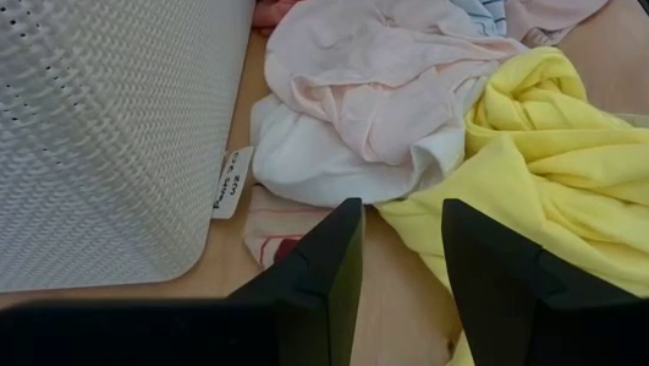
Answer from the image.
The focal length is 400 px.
### In the approach direction, what's the distance between the fingertips and the soft yellow garment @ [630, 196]? Reply in plain English.
Around 2.7 inches to go.

### distance left right from fingers to the soft yellow garment? Reply in plain English.
4.4 inches to the right to line up with the soft yellow garment.

